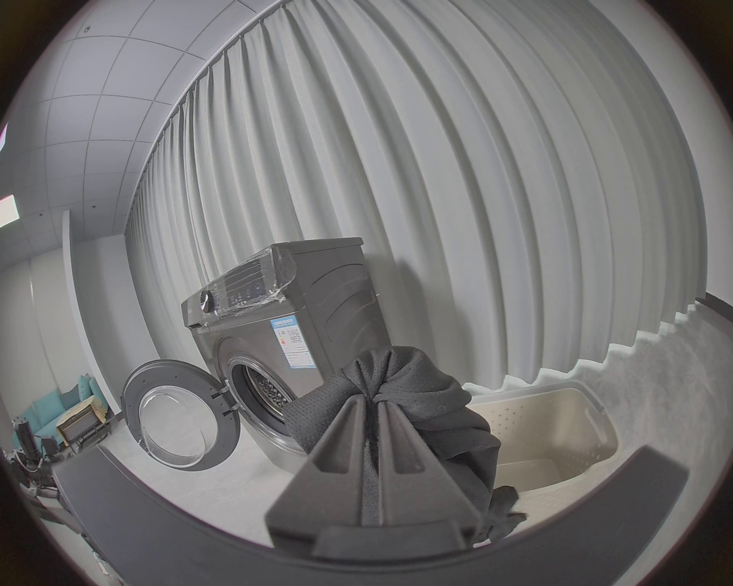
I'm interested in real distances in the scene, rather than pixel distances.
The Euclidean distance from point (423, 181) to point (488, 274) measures 46.2cm.
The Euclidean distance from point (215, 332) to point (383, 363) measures 59.9cm.
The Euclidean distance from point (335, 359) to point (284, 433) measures 42.1cm.
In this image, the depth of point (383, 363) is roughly 8.8cm.
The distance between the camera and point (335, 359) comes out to 40.0cm.
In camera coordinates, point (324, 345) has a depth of 38.0cm.
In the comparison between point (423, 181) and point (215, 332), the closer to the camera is point (215, 332).
